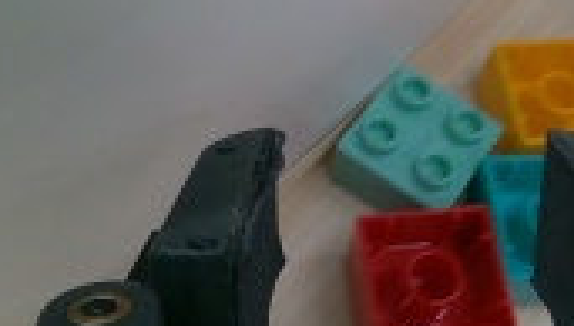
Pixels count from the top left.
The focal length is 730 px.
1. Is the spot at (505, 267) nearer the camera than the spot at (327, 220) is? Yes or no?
yes
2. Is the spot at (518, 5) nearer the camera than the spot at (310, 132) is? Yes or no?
no
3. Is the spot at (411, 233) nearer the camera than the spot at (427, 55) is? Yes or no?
yes
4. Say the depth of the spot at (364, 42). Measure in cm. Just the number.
17.3
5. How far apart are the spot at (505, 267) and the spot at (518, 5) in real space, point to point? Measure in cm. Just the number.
10.1
